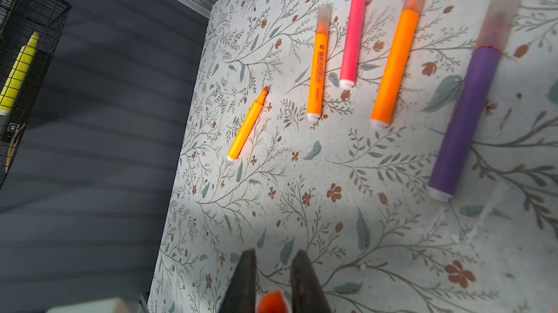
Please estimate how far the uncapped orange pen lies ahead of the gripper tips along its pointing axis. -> About 26.4 cm.
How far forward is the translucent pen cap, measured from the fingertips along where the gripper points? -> About 10.9 cm.
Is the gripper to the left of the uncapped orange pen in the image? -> Nope.
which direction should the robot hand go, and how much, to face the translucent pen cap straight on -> Right 15.2 cm and up 7.8 cm.
